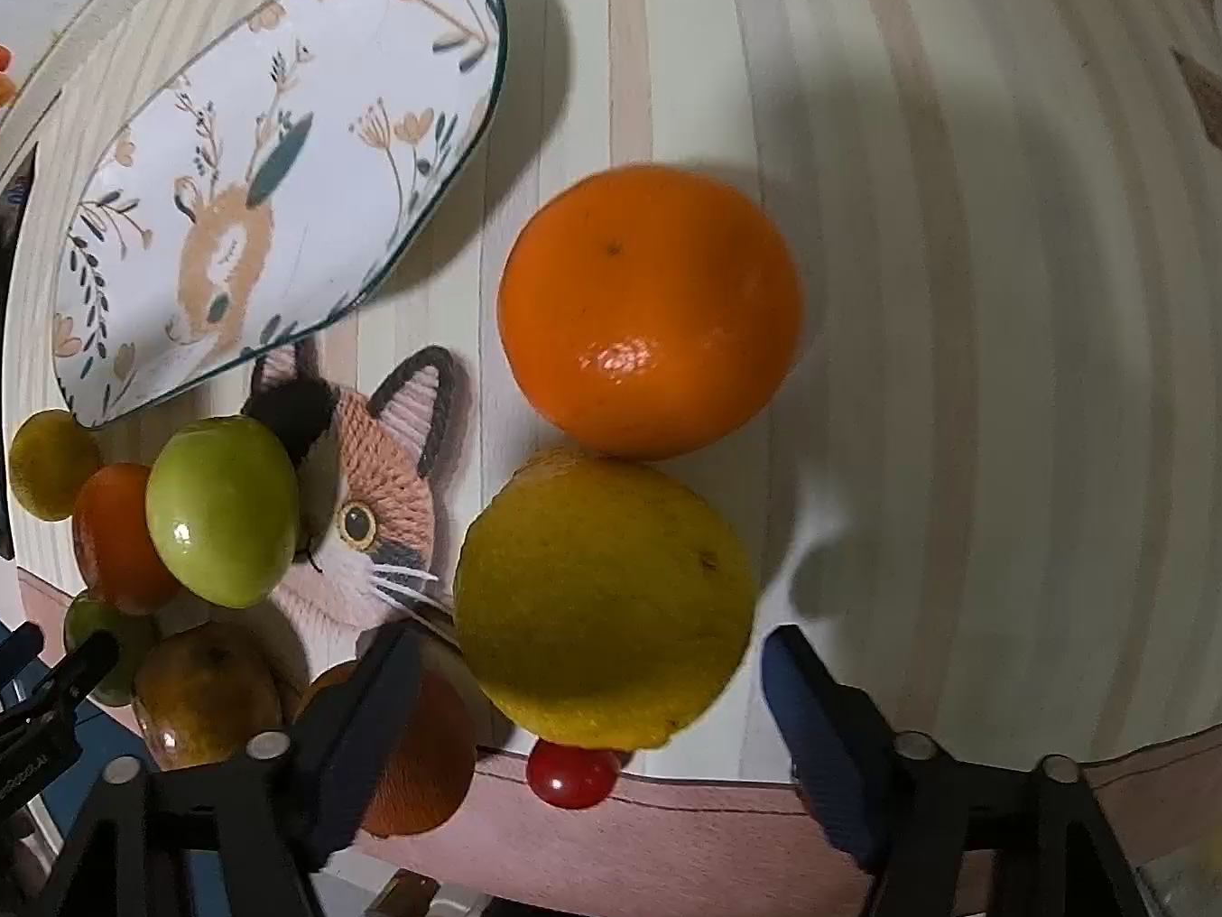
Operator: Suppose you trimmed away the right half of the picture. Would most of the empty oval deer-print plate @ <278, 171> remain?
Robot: yes
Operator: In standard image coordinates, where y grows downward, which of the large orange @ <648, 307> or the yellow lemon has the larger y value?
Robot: the yellow lemon
